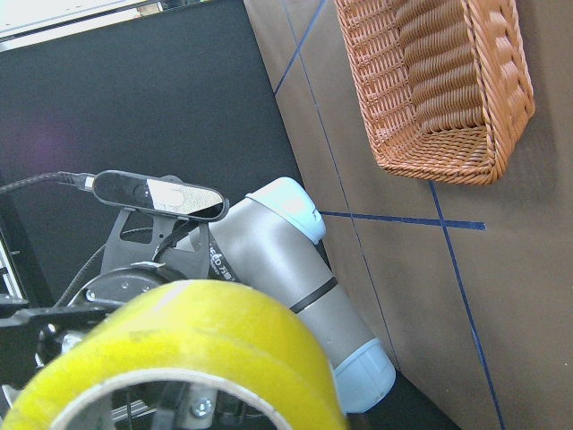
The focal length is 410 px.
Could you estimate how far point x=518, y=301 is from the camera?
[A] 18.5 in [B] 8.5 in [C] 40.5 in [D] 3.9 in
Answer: A
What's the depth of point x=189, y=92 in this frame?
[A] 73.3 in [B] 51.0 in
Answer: B
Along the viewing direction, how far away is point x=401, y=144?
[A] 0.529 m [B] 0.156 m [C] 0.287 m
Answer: A
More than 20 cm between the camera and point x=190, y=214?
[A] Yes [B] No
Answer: A
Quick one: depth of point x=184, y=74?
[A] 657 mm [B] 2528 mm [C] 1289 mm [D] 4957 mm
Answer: C
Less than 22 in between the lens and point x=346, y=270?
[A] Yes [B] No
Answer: B
